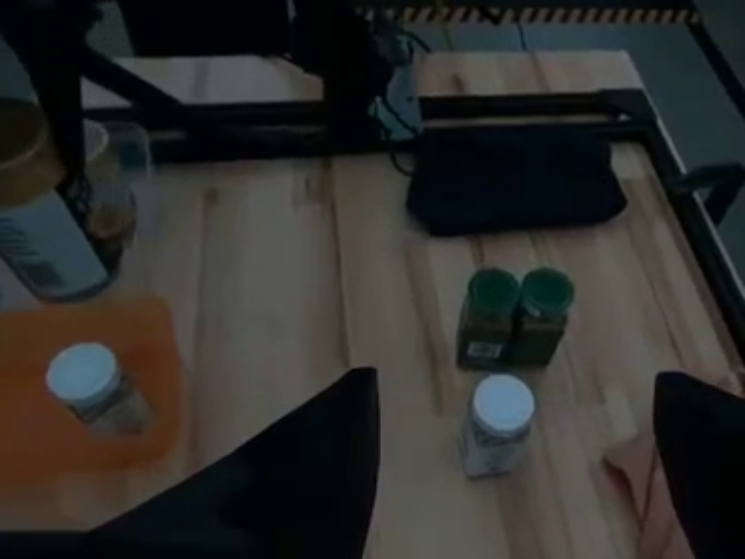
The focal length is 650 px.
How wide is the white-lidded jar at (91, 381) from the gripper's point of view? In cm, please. Approx. 4.0cm
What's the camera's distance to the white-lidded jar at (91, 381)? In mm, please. Approx. 452mm
